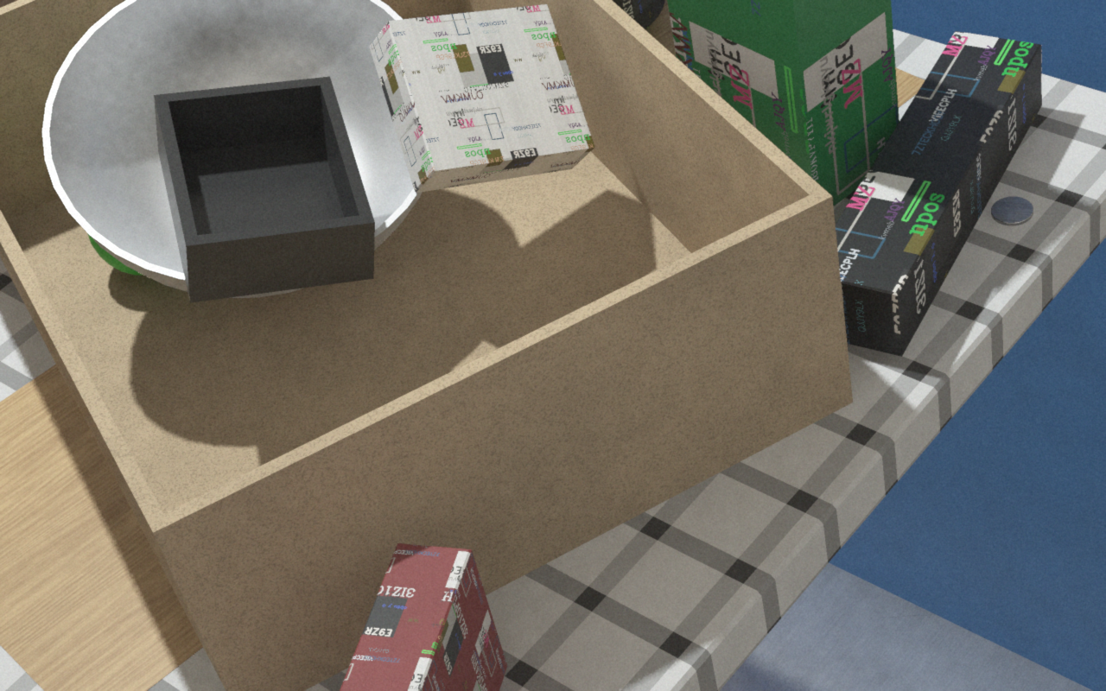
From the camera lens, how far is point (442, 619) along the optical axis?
2.447 feet

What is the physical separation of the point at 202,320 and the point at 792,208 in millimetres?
339

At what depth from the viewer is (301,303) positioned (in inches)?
39.52

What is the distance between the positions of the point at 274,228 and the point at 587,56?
20.2cm

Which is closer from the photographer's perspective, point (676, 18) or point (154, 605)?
point (154, 605)

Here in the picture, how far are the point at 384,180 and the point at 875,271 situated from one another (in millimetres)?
256

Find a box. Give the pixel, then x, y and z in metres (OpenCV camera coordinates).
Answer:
(933, 185), at (0.177, -0.074, 0.930)

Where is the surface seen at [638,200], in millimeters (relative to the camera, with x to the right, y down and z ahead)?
(44, -73, 1016)

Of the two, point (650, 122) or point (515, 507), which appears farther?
point (650, 122)

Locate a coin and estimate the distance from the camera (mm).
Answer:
[1012, 211], 963 mm

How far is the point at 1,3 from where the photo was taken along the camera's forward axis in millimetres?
1283

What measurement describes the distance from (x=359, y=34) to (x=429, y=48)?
0.297 feet

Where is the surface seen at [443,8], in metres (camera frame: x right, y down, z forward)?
(-0.063, -0.194, 1.155)

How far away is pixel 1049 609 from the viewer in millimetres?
1775

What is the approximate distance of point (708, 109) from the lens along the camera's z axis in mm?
874

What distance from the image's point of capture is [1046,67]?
1373mm

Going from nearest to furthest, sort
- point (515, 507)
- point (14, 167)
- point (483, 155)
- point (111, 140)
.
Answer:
point (515, 507), point (483, 155), point (111, 140), point (14, 167)

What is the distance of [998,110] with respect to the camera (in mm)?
961

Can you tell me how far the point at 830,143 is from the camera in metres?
0.965
